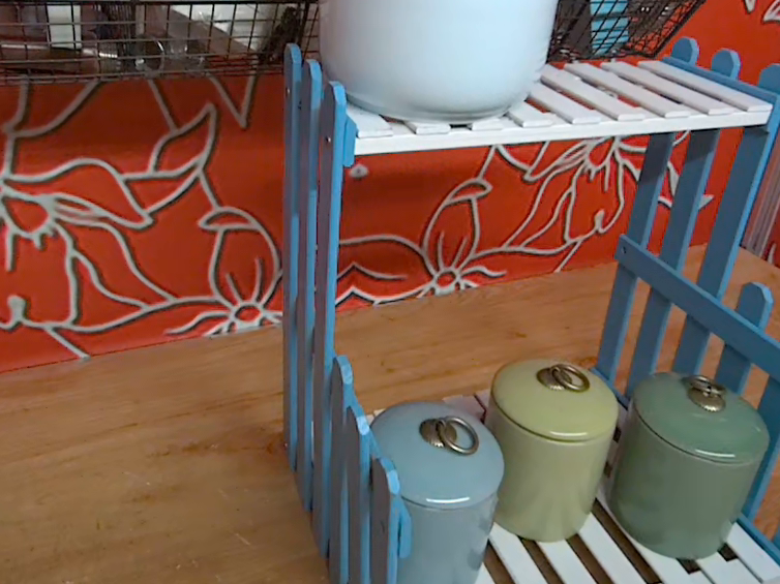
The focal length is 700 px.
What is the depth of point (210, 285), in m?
0.670
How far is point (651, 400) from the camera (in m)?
0.450
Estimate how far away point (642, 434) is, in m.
0.442
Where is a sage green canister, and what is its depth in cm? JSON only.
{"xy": [691, 446], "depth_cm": 42.3}
